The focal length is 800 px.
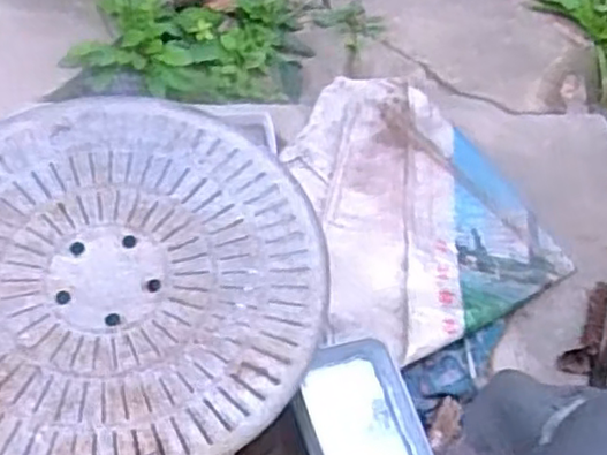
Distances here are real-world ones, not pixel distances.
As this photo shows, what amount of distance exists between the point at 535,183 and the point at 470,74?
0.248 meters

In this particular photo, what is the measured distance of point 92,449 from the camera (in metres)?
0.820

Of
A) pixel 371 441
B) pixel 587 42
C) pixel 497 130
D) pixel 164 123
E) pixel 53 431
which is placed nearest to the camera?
pixel 53 431

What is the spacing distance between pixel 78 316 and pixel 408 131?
582 mm

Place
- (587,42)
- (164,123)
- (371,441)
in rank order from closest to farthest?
(371,441)
(164,123)
(587,42)

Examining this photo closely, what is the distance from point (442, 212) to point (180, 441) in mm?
520

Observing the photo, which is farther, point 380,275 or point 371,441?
point 380,275

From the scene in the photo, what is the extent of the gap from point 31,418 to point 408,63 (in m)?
0.871

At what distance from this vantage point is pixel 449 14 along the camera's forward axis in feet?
4.691

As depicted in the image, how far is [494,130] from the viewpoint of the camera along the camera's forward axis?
4.094 feet

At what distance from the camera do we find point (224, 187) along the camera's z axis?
3.323 feet

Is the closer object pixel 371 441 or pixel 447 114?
pixel 371 441

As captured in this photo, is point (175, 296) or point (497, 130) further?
point (497, 130)

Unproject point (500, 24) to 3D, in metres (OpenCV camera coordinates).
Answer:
(0.343, -0.353, 1.427)

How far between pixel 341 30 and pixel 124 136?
51.6cm

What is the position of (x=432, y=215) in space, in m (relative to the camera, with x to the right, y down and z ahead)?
(0.182, -0.016, 1.142)

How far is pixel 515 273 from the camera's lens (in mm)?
1093

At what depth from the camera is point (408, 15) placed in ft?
4.687

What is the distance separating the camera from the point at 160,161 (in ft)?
3.366

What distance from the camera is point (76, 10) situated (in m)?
1.302

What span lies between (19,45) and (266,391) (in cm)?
76.3

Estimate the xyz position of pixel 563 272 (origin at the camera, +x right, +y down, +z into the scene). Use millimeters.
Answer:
(356, 62, 1108)

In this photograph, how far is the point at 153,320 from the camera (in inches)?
35.94
